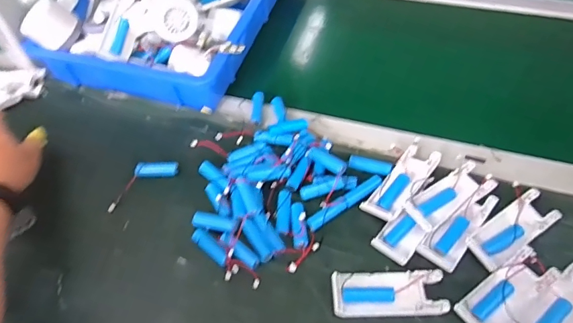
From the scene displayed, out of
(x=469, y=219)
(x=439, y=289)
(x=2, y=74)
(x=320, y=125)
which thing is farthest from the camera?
(x=2, y=74)

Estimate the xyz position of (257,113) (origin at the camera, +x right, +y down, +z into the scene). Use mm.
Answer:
(-39, -63, 561)

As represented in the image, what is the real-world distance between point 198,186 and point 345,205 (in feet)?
0.561

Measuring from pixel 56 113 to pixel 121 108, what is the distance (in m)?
0.097

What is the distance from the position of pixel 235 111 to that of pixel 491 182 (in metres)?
0.322

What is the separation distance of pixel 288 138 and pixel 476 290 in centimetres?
25.8

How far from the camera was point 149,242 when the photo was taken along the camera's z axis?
0.463m

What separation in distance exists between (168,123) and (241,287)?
0.246m

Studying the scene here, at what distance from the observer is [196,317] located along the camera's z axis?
16.51 inches

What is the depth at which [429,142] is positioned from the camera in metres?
0.513

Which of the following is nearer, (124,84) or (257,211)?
(257,211)

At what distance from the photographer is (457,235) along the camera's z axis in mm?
445

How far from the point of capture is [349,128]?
548 millimetres

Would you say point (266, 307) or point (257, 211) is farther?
point (257, 211)

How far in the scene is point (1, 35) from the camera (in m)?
0.582

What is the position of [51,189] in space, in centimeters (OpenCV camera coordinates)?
(-30.1, 3.5, 54.0)

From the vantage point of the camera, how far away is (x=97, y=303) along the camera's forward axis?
0.431 meters

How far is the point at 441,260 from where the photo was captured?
1.416ft

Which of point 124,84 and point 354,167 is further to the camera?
point 124,84

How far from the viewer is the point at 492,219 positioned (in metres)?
0.454

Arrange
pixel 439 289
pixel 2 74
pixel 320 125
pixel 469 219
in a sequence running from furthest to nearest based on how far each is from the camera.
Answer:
1. pixel 2 74
2. pixel 320 125
3. pixel 469 219
4. pixel 439 289

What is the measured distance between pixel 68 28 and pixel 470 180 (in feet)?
1.783

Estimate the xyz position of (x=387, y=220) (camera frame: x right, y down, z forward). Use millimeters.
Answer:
(108, 63, 459)
